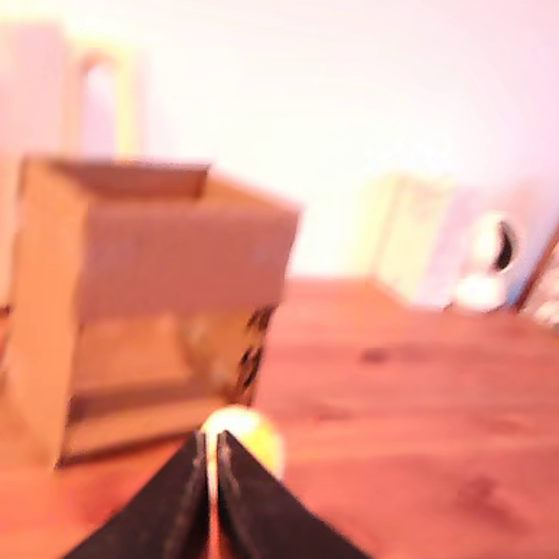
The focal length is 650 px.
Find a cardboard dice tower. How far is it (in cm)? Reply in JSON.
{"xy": [149, 276], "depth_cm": 37.9}
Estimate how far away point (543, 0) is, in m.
0.793
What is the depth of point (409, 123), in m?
0.812
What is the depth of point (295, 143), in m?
0.780
